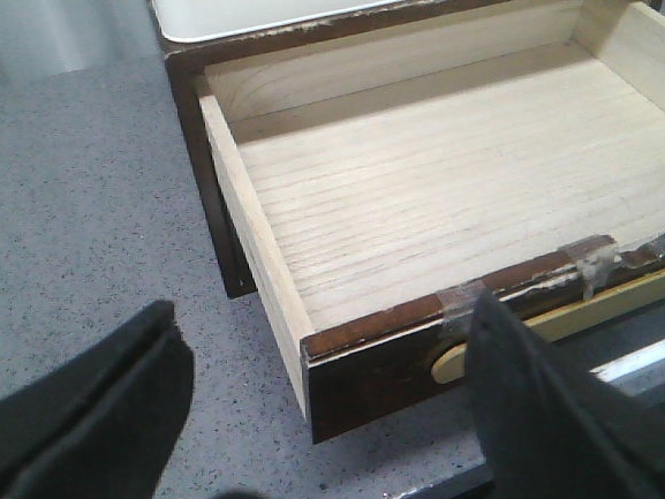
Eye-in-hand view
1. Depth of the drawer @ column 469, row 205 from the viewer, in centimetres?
33.8
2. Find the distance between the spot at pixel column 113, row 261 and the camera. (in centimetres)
48.1
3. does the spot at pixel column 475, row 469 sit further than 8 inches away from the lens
yes
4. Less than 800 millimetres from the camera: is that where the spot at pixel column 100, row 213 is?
yes
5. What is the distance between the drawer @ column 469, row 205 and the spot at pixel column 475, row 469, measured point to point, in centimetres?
15.9
